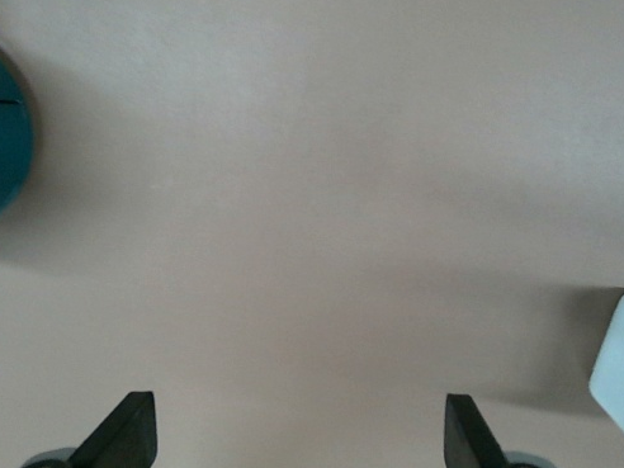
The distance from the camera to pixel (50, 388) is 64 centimeters.
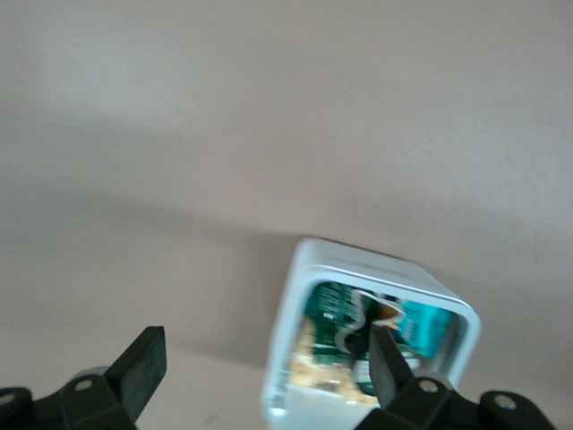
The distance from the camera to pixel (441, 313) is 28 centimeters.
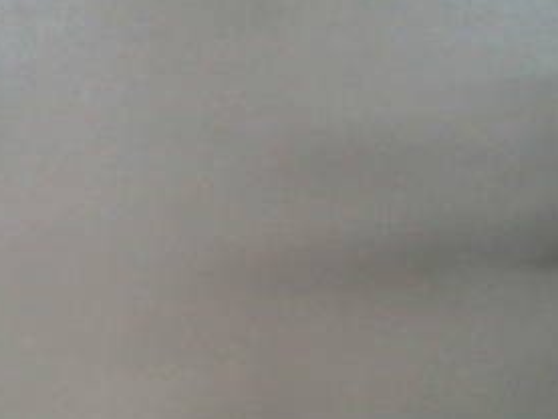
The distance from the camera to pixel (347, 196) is 68 centimeters.
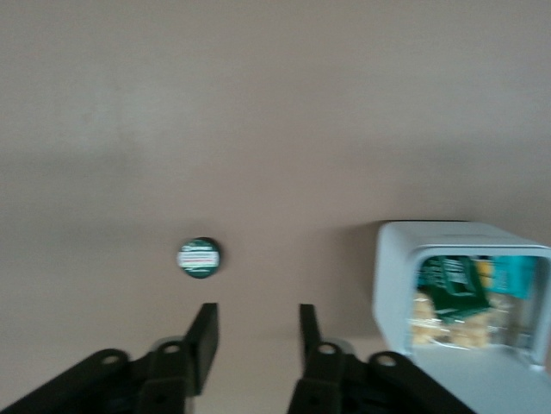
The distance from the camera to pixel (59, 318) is 47 centimeters.
